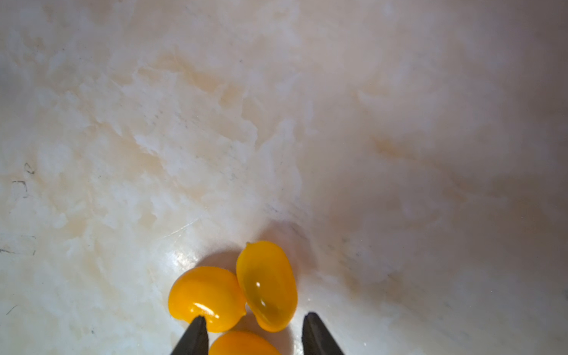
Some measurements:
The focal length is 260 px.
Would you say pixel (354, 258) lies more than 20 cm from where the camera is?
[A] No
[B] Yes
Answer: A
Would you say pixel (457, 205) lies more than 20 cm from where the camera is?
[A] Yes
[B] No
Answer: B
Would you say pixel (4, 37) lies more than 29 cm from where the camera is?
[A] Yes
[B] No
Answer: B
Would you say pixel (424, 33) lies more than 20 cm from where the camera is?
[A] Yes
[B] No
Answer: B
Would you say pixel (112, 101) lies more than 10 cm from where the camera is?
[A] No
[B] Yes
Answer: B
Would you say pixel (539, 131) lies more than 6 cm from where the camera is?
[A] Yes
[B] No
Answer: A
